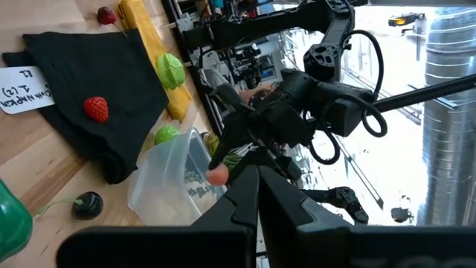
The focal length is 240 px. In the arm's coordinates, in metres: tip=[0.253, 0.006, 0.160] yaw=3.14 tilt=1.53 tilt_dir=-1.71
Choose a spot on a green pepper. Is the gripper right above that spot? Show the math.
Green pepper: pixel (15, 217)
Going straight down, the gripper lands at: (6, 241)
Gap right in the picture ≈ -0.007 m (as if seen from straight overhead; perspective puts the point's pixel right of the landing spot)
Gap up in the picture ≈ 0.010 m
Picture right, in the arm's axes = (cos(yaw), sin(yaw)) = (cos(3.14), sin(3.14)) = (-1.000, 0.002)
Picture up, in the arm's axes = (-sin(yaw), cos(yaw)) = (-0.002, -1.000)
Move = gap right · picture right + gap up · picture up = -0.007 · (-1.000, 0.002) + 0.010 · (-0.002, -1.000) = (0.007, -0.010) m
New position = tip + move = (0.253, 0.006) + (0.007, -0.010) = (0.260, -0.004) m
Length of the move = √(0.007² + (-0.010)²) = 0.012 m
Lined up (within 0.02 m)? 0.012 < 0.02, so yes
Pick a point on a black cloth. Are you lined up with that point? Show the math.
Black cloth: pixel (94, 65)
Going straight down, the gripper lands at: (6, 241)
Gap right in the picture ≈ -0.062 m (as if seen from straight overhead; perspective puts the point's pixel right of the landing spot)
Gap up in the picture ≈ 0.209 m
Picture right, in the arm's axes = (cos(yaw), sin(yaw)) = (cos(3.14), sin(3.14)) = (-1.000, 0.002)
Picture up, in the arm's axes = (-sin(yaw), cos(yaw)) = (-0.002, -1.000)
Move = gap right · picture right + gap up · picture up = -0.062 · (-1.000, 0.002) + 0.209 · (-0.002, -1.000) = (0.062, -0.209) m
New position = tip + move = (0.253, 0.006) + (0.062, -0.209) = (0.315, -0.203) m
Length of the move = √(0.062² + (-0.209)²) = 0.218 m
Lined up (within 0.02 m)? 0.218 ≥ 0.02, so no
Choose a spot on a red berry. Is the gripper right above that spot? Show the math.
Red berry: pixel (94, 105)
Going straight down, the gripper lands at: (6, 241)
Gap right in the picture ≈ -0.027 m (as if seen from straight overhead; perspective puts the point's pixel right of the landing spot)
Gap up in the picture ≈ 0.154 m
Picture right, in the arm's axes = (cos(yaw), sin(yaw)) = (cos(3.14), sin(3.14)) = (-1.000, 0.002)
Picture up, in the arm's axes = (-sin(yaw), cos(yaw)) = (-0.002, -1.000)
Move = gap right · picture right + gap up · picture up = -0.027 · (-1.000, 0.002) + 0.154 · (-0.002, -1.000) = (0.027, -0.154) m
New position = tip + move = (0.253, 0.006) + (0.027, -0.154) = (0.280, -0.148) m
Length of the move = √(0.027² + (-0.154)²) = 0.156 m
Lined up (within 0.02 m)? 0.156 ≥ 0.02, so no
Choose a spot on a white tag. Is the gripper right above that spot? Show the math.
White tag: pixel (25, 93)
Going straight down, the gripper lands at: (6, 241)
Gap right in the picture ≈ -0.062 m (as if seen from straight overhead; perspective puts the point's pixel right of the landing spot)
Gap up in the picture ≈ 0.105 m
Picture right, in the arm's axes = (cos(yaw), sin(yaw)) = (cos(3.14), sin(3.14)) = (-1.000, 0.002)
Picture up, in the arm's axes = (-sin(yaw), cos(yaw)) = (-0.002, -1.000)
Move = gap right · picture right + gap up · picture up = -0.062 · (-1.000, 0.002) + 0.105 · (-0.002, -1.000) = (0.062, -0.105) m
New position = tip + move = (0.253, 0.006) + (0.062, -0.105) = (0.315, -0.099) m
Length of the move = √(0.062² + (-0.105)²) = 0.122 m
Lined up (within 0.02 m)? 0.122 ≥ 0.02, so no
